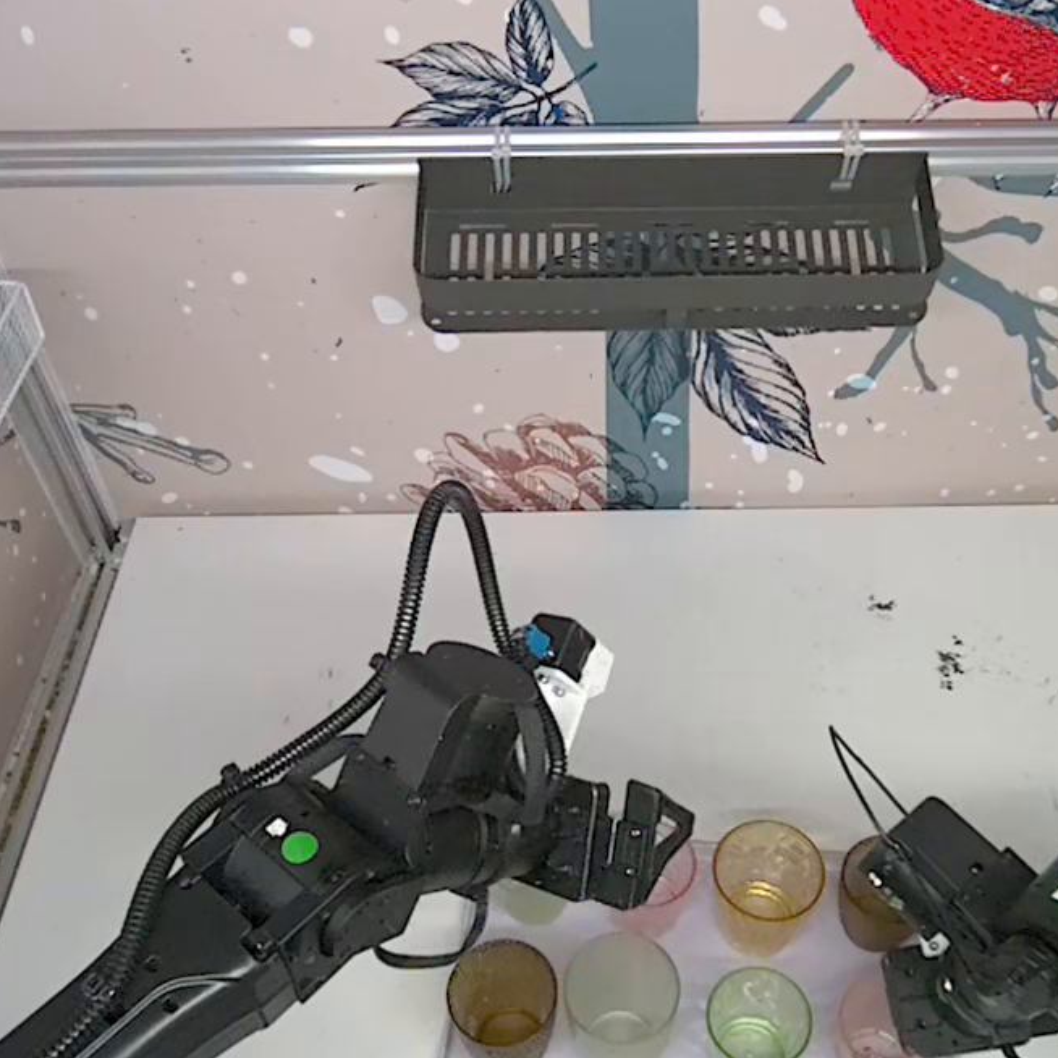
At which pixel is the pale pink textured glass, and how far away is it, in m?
(876, 1057), 0.865 m
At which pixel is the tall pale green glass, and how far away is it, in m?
(620, 987), 0.816 m
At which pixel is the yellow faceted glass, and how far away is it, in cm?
(762, 880), 94.1 cm
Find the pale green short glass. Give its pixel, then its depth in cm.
(526, 903), 93.9 cm
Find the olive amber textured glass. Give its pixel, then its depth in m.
(503, 1000), 0.854 m
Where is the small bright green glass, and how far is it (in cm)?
(759, 1019), 87.4 cm
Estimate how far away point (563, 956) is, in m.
0.815
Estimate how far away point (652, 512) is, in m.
1.250
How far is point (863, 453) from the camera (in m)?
1.216
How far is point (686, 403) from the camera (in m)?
1.176
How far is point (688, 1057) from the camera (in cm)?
87.4
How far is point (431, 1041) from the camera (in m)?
0.877
